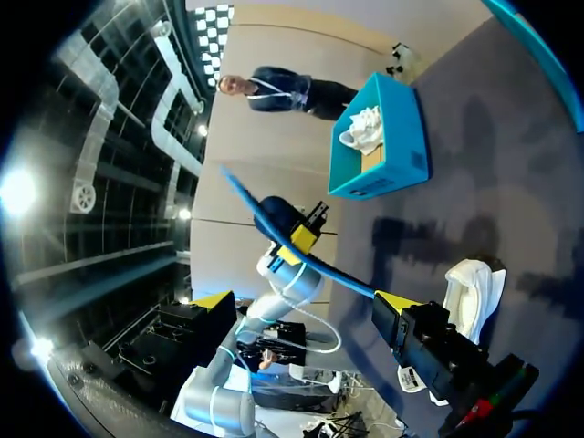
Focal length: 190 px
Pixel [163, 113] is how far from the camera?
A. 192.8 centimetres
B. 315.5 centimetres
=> B. 315.5 centimetres
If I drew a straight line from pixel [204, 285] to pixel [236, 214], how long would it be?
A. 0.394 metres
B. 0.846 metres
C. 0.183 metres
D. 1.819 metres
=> B. 0.846 metres
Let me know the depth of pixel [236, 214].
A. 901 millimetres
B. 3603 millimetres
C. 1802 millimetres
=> C. 1802 millimetres
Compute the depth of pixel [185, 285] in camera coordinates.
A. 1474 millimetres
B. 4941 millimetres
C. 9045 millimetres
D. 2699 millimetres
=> B. 4941 millimetres
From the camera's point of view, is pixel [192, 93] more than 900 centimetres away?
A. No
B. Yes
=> A. No
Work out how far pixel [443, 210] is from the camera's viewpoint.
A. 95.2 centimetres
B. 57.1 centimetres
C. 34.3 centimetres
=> C. 34.3 centimetres
